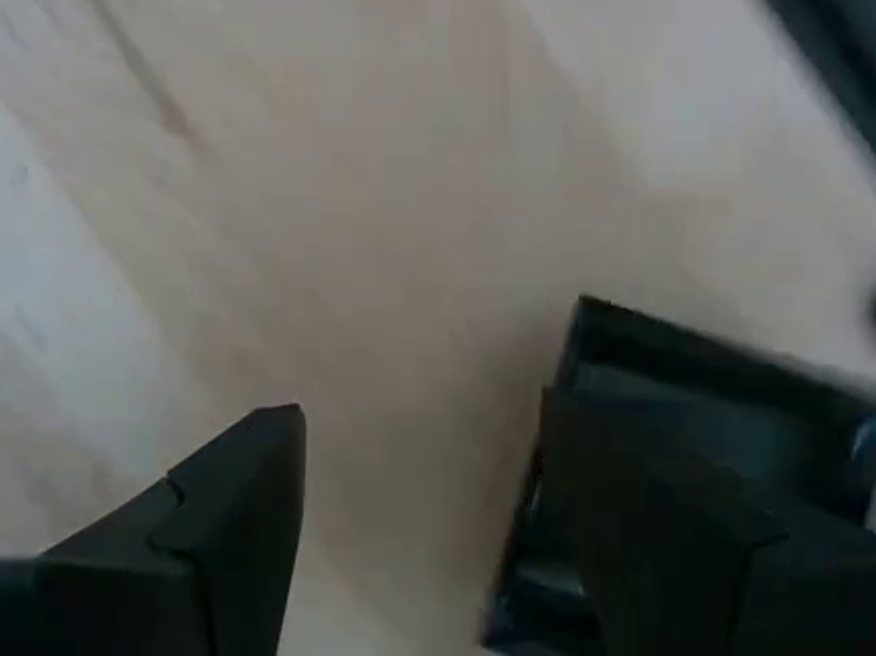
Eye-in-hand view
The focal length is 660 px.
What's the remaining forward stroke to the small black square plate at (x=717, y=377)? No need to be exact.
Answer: Close to 2 centimeters.
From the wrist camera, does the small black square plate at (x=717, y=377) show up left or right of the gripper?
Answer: Right.
